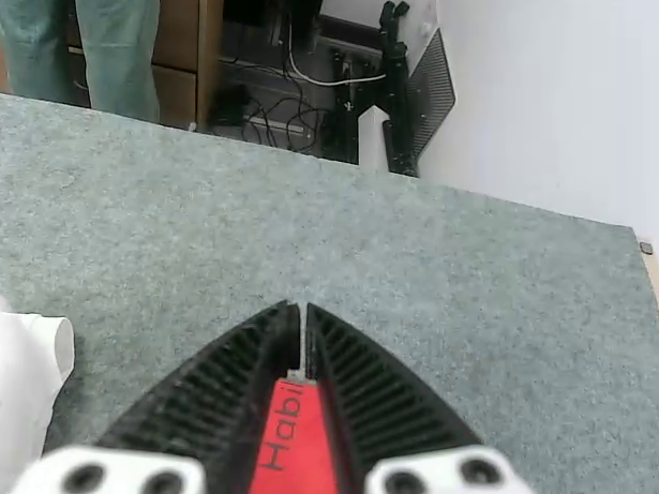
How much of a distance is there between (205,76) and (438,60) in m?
0.563

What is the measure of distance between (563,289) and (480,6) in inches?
30.21

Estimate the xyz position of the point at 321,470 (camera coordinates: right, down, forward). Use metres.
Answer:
(-0.005, 0.143, 0.315)

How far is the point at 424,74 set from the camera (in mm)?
1197

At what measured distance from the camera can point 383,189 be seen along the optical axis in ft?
1.542

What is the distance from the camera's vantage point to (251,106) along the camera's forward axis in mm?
1363

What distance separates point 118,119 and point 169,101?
0.810 m

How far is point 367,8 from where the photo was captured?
1.495 m

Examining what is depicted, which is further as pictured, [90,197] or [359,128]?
[359,128]

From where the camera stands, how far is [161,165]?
430mm

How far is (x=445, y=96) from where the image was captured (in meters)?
1.074

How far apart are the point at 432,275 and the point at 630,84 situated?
0.408 meters

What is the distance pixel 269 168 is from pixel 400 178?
0.424 ft

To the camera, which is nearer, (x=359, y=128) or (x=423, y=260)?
(x=423, y=260)

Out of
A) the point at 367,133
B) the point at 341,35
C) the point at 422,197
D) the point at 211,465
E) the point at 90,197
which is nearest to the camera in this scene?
the point at 211,465

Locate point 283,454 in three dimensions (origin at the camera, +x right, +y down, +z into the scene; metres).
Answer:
(-0.029, 0.132, 0.314)

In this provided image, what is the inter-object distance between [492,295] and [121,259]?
12.47 inches

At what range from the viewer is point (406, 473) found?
0.075 m

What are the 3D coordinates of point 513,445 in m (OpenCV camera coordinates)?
(0.142, 0.153, 0.382)

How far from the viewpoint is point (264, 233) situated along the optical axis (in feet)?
1.378

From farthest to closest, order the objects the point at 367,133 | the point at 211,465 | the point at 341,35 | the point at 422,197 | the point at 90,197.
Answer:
the point at 341,35, the point at 367,133, the point at 422,197, the point at 90,197, the point at 211,465

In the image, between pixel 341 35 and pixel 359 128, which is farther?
pixel 341 35

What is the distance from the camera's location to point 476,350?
41.2cm
